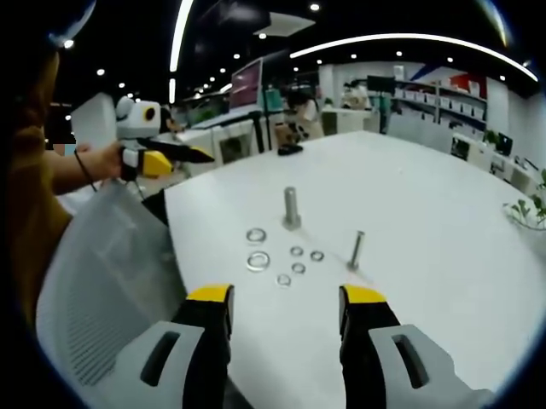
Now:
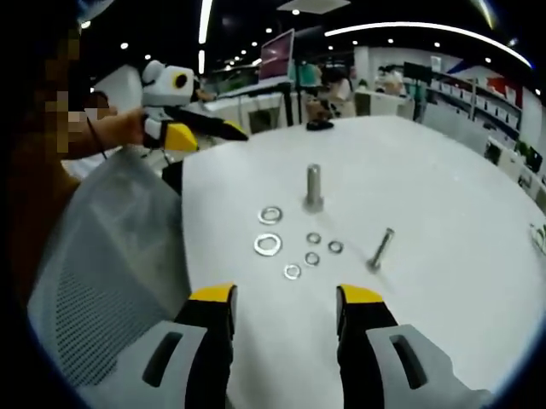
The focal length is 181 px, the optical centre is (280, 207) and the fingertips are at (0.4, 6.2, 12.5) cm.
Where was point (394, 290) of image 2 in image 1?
[375, 284]
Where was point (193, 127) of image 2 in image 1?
[167, 154]
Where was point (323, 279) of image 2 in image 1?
[311, 284]
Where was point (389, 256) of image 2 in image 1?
[364, 255]
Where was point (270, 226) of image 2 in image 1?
[256, 245]
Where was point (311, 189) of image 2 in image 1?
[289, 209]
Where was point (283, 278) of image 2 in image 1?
[275, 287]
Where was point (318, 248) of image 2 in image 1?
[302, 258]
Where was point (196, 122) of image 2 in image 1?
[169, 150]
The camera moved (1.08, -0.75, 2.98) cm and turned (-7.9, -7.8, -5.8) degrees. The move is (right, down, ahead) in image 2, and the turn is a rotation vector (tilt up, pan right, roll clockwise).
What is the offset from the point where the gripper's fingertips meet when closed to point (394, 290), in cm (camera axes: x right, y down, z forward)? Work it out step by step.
Same point in image 1: (375, 284)
Lens distortion: too large to triangulate
Depth by eye ≈ 14.8 cm
Right of the camera ≈ 12.1 cm
Down from the camera ≈ 8.8 cm
From the fingertips = (right, down, depth) − fingertips = (12.1, 8.8, 14.8) − (0.4, 6.2, 12.5) = (11.7, 2.6, 2.3) cm
Would closing now pinch that exact spot? no
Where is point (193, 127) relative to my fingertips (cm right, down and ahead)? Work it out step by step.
Same point in image 1: (167, 154)
Lens distortion: too large to triangulate
Depth by eye ≈ 24.1 cm
Right of the camera ≈ -13.7 cm
Down from the camera ≈ -12.7 cm
From the fingertips = (right, down, depth) − fingertips = (-13.7, -12.7, 24.1) − (0.4, 6.2, 12.5) = (-14.1, -18.9, 11.6) cm
Would closing now pinch that exact spot? no
